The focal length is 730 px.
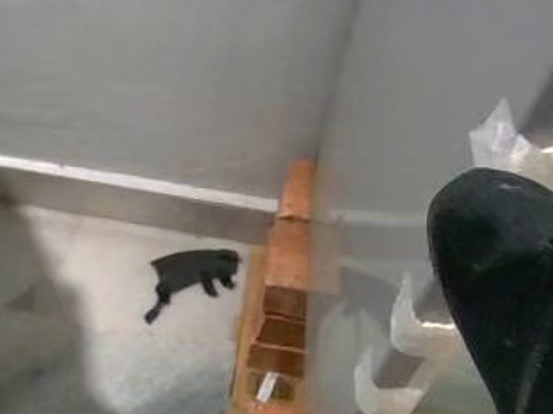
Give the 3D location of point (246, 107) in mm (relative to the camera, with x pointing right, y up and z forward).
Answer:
(-37, 117, 846)

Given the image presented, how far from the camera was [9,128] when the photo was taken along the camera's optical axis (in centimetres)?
89.3

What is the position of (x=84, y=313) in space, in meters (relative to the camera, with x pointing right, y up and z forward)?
(-0.246, -0.137, 0.899)

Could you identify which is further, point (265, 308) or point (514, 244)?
point (265, 308)

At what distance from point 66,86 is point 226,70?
0.20 meters

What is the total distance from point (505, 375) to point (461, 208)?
0.02 meters

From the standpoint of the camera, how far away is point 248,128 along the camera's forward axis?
2.860ft

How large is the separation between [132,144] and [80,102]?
0.09 metres

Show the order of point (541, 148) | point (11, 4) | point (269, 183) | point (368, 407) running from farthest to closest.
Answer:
point (269, 183), point (11, 4), point (368, 407), point (541, 148)

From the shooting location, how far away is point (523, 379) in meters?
0.09

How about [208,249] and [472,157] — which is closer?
[472,157]

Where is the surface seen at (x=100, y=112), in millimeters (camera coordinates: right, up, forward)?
(-218, 116, 864)

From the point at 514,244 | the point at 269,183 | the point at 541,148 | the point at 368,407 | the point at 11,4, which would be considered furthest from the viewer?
the point at 269,183

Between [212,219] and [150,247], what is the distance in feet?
0.31

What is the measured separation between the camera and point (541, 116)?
26.3cm

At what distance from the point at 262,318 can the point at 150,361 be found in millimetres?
160

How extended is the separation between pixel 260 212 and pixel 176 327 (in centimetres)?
18.5

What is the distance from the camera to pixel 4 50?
79.9 cm

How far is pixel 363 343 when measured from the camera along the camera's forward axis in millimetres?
459

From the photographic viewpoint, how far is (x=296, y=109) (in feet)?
2.77

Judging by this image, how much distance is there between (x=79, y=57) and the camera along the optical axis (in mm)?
804

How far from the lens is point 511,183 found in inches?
3.82

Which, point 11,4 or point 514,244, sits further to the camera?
point 11,4
